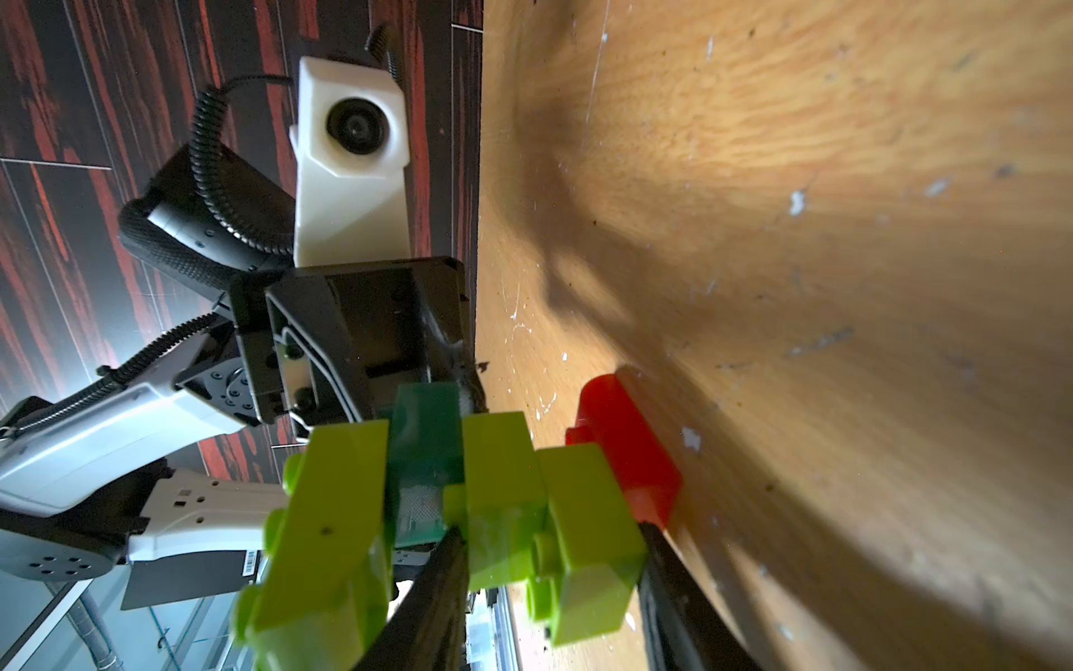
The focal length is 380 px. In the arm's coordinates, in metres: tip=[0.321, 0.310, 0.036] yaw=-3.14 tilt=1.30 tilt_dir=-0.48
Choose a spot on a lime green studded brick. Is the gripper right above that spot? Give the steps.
Lime green studded brick: at (508, 543)
Where the gripper would land: (546, 546)
Gap right in the picture: about 0.007 m (as if seen from straight overhead; perspective puts the point's pixel left of the landing spot)
Gap up in the picture: about 0.005 m
Picture right, in the arm's axes = (cos(yaw), sin(yaw)) = (cos(-3.14), sin(-3.14)) = (-1.000, -0.002)
Picture up, in the arm's axes = (-sin(yaw), cos(yaw)) = (0.002, -1.000)
Move = gap right * picture right + gap up * picture up = 0.007 * (-1.000, -0.002) + 0.005 * (0.002, -1.000) = (-0.007, -0.005) m
Goal = tip + move = (0.321, 0.310) + (-0.007, -0.005) = (0.314, 0.305) m
Length of the move = sqrt((-0.007)^2 + (-0.005)^2) = 0.009 m
Lined up (within 0.02 m)? 0.009 < 0.02, so yes
